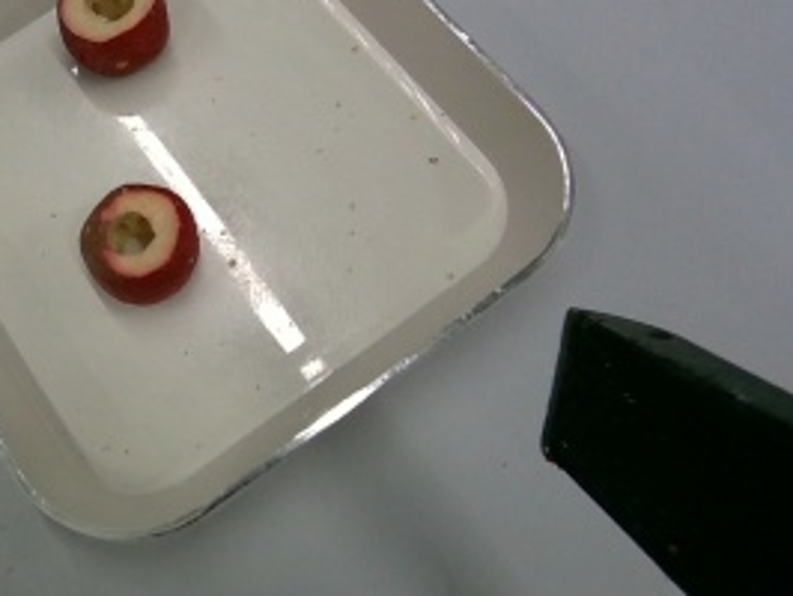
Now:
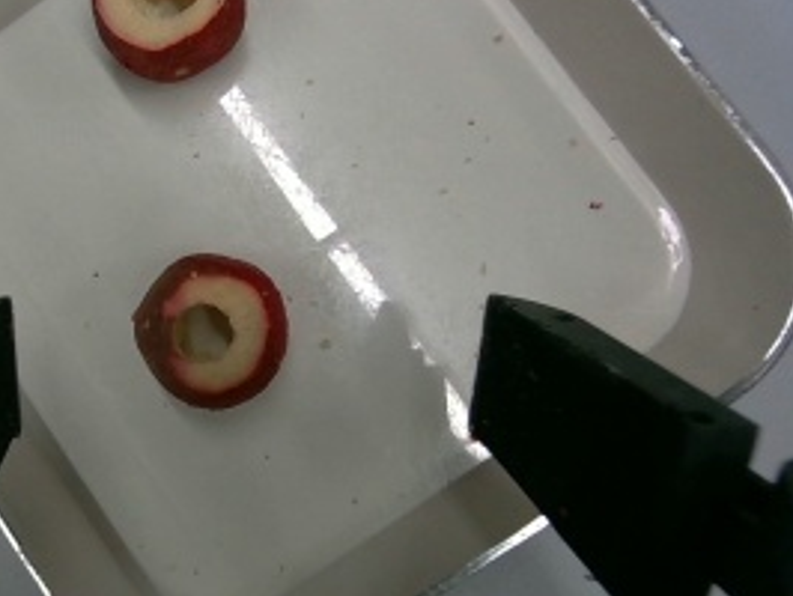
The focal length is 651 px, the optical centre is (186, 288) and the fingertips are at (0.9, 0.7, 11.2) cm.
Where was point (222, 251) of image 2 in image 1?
[148, 183]
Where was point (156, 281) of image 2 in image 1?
[97, 204]
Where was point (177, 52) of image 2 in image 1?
[117, 44]
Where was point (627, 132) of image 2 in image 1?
[452, 110]
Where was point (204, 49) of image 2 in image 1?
[137, 45]
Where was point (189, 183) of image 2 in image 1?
[127, 147]
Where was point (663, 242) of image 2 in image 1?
[484, 185]
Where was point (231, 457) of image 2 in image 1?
[154, 350]
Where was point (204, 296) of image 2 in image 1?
[131, 206]
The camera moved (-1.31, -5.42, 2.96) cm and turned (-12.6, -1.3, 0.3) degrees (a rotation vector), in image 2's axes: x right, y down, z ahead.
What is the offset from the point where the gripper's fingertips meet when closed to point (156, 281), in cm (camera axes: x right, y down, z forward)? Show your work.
Same point in image 1: (97, 204)
Lens distortion: small
Without the rotation = (97, 204) rotated by (12.6, 1.3, -0.3) degrees = (107, 53)
Shift in y = 53 - 281 = -228 px
Pixels from centre = 53 - 288 = -235 px
Depth = (focal length * move down - pixels from centre * move ahead) / shift = (651 * (-5.42) - (-235) * 2.96) / (-228) = (-3528.42 - (-695.6)) / (-228) = -2832.82 / (-228) = 12.4 cm
Right of the camera = (x - centre x) * depth / focal length = (156 - 186) * 12.4 / 651 = -0.6 cm
Down from the camera = (y - centre y) * depth / focal length = (281 - 288) * 12.4 / 651 = -0.1 cm
Offset = (right, down, depth) - fingertips = (-0.6, -0.1, 12.4) - (0.9, 0.7, 11.2) = (-1.5, -0.8, 1.2) cm
Between the fingers? maybe
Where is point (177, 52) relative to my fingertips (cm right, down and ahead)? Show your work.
Same point in image 1: (117, 44)
Lens distortion: small
Without the rotation = (117, 44) rotated by (12.6, 1.3, -0.3) degrees = (123, -136)
Shift in y = -136 - 52 = -188 px
Pixels from centre = -136 - 288 = -424 px
Depth = (focal length * move down - pixels from centre * move ahead) / shift = (651 * (-5.42) - (-424) * 2.96) / (-188) = (-3528.42 - (-1255.04)) / (-188) = -2273.38 / (-188) = 12.1 cm
Right of the camera = (x - centre x) * depth / focal length = (177 - 186) * 12.1 / 651 = -0.2 cm
Down from the camera = (y - centre y) * depth / focal length = (52 - 288) * 12.1 / 651 = -4.4 cm
Offset = (right, down, depth) - fingertips = (-0.2, -4.4, 12.1) - (0.9, 0.7, 11.2) = (-1.1, -5.1, 0.9) cm
Between the fingers? no
